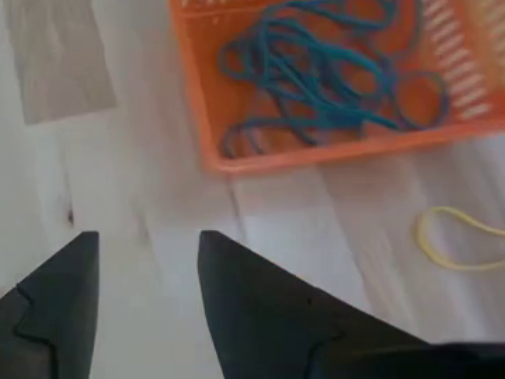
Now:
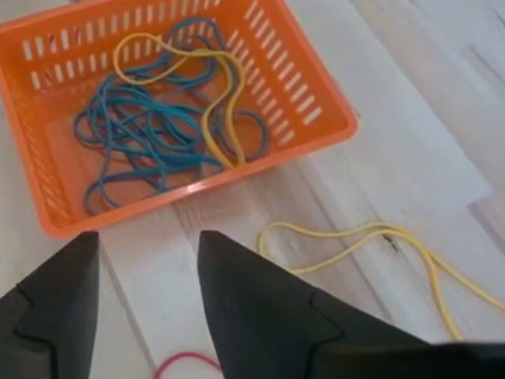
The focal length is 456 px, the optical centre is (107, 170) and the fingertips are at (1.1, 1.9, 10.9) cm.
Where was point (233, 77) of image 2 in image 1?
[415, 30]
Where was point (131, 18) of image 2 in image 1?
out of view
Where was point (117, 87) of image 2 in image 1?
[276, 20]
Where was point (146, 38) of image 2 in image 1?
out of view
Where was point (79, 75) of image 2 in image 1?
out of view
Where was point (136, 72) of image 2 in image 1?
[301, 5]
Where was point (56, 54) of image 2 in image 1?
out of view
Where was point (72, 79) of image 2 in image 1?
[223, 2]
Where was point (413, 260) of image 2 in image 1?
out of view
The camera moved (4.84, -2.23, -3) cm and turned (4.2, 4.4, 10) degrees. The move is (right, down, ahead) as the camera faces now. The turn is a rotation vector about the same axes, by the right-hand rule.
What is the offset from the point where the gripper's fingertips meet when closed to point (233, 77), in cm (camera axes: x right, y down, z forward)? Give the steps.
In image 1: (415, 30)
Lens distortion: small
With the camera's turn undone = (415, 30) rotated by (-4.2, -4.4, -10) degrees = (337, 26)
Disparity in x = 337 - 233 = 104 px
Pixels from centre = 337 - 107 = 230 px
Depth = (focal length * move right - pixels from centre * move ahead) / disparity = (456 * 4.84 - 230 * (-3)) / 104 = (2207.04 - (-690)) / 104 = 2897.04 / 104 = 27.9 cm
Right of the camera = (x - centre x) * depth / focal length = (233 - 107) * 27.9 / 456 = 7.7 cm
Down from the camera = (y - centre y) * depth / focal length = (77 - 170) * 27.9 / 456 = -5.7 cm
Offset = (right, down, depth) - fingertips = (7.7, -5.7, 27.9) - (1.1, 1.9, 10.9) = (6.6, -7.6, 17.0) cm
Between the fingers? no
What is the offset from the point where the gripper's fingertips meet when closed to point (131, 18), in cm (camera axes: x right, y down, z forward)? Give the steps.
In image 1: out of view, so can't triangulate
Estimated depth: about 25.0 cm
Right of the camera = (x - centre x) * depth / focal length = (131 - 107) * 25.0 / 456 = 1.3 cm
Down from the camera = (y - centre y) * depth / focal length = (18 - 170) * 25.0 / 456 = -8.3 cm
Offset = (right, down, depth) - fingertips = (1.3, -8.3, 25.0) - (1.1, 1.9, 10.9) = (0.2, -10.2, 14.1) cm
Between the fingers? no
